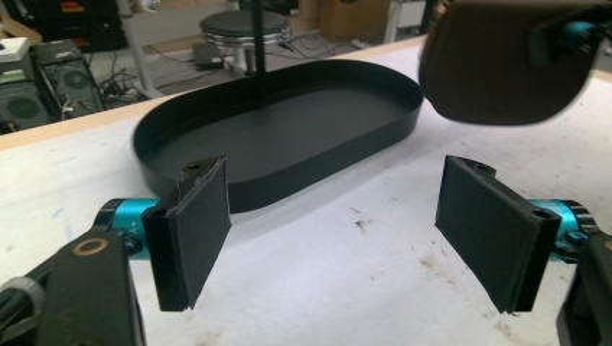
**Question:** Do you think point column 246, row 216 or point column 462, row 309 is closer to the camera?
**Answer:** point column 462, row 309

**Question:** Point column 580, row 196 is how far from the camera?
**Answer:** ~25.8 cm

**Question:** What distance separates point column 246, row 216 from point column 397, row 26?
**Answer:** ~225.6 cm

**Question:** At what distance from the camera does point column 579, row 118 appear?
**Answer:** ~36.2 cm

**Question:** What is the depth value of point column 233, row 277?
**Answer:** ~19.0 cm

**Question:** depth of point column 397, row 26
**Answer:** ~212.2 cm

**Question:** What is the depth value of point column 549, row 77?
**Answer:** ~21.4 cm

